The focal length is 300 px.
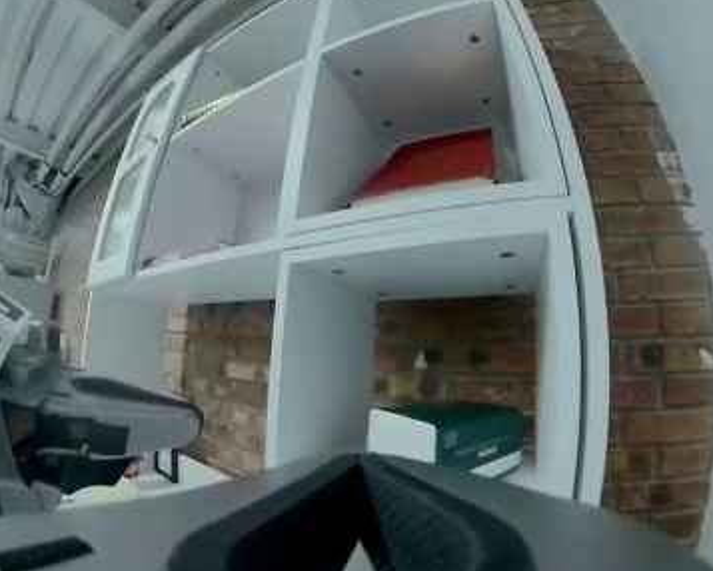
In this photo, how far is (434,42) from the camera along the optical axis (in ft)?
1.211

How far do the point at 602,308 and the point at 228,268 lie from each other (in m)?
0.445

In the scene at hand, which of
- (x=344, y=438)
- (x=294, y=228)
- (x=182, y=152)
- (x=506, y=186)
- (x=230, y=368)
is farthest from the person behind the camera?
(x=230, y=368)

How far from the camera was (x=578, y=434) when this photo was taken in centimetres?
18.2

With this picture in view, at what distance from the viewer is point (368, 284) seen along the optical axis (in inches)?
15.81

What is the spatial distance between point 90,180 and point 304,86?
310.3cm

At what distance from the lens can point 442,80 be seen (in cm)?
43.6

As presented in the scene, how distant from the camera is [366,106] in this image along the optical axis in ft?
1.652

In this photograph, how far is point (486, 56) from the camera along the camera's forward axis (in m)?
0.377

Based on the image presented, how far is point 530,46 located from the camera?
25.7 cm

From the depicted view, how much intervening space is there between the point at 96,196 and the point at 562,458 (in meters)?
2.911

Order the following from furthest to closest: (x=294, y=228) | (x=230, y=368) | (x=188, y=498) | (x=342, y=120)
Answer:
(x=230, y=368) > (x=342, y=120) > (x=294, y=228) > (x=188, y=498)

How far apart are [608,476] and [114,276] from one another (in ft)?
3.234

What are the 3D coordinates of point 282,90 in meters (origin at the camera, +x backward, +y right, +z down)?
(-0.473, -0.127, -0.341)

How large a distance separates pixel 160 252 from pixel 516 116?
2.256ft

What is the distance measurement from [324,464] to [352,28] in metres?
0.716

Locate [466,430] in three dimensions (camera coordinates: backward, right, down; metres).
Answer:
(-0.243, 0.098, 0.128)

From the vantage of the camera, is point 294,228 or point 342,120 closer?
point 294,228

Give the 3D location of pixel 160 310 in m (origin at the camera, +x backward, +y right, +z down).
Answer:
(-0.821, -0.595, 0.070)

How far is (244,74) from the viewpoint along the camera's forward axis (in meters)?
0.745

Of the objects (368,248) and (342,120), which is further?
(342,120)

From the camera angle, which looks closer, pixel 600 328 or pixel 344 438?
pixel 600 328

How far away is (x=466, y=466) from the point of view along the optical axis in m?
0.238
